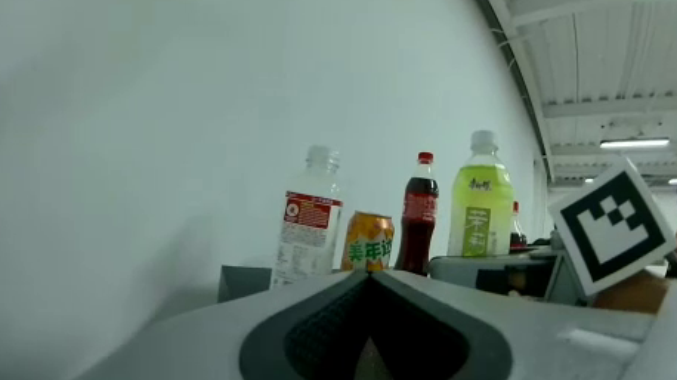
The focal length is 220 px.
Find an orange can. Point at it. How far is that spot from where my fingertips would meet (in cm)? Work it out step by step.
Where the fingertips would meet: at (383, 265), depth ≈ 11.0 cm
Orange can: at (370, 238), depth ≈ 27.9 cm
Ahead = object depth − fingertip depth = 27.9 − 11.0 = 16.9 cm
Right of the fingertips ≈ -0.5 cm
Down from the fingertips ≈ 4.5 cm
Straight-line distance = √(ahead² + right² + down²) = √(16.9² + (-0.5)² + 4.5²) = 17.5 cm
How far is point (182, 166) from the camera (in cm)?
29.3
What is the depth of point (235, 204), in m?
0.35
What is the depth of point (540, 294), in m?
0.12
